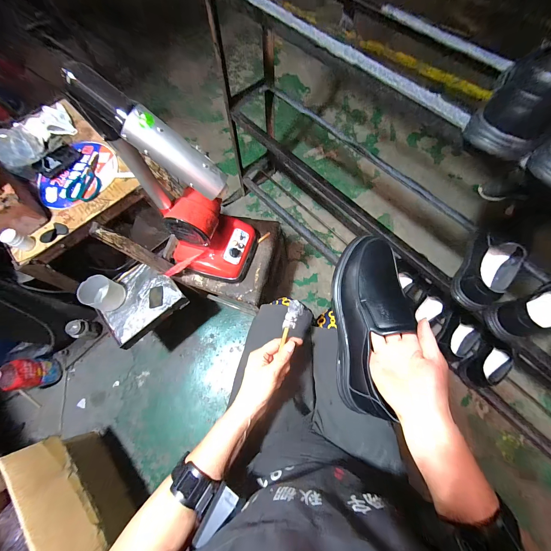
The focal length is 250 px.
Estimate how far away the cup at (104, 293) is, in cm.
72.2
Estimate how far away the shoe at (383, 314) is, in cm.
37.3
